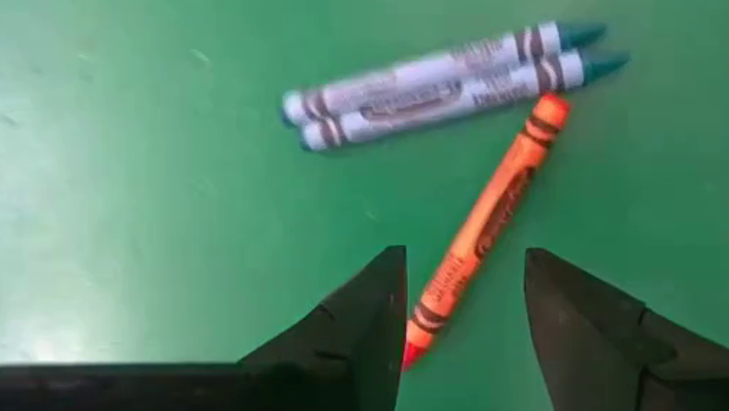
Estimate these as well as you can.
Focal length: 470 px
1. If the hand keeps moving straight where it points, how far until the fingertips are level with the orange crayon (inches)?
0.7 inches
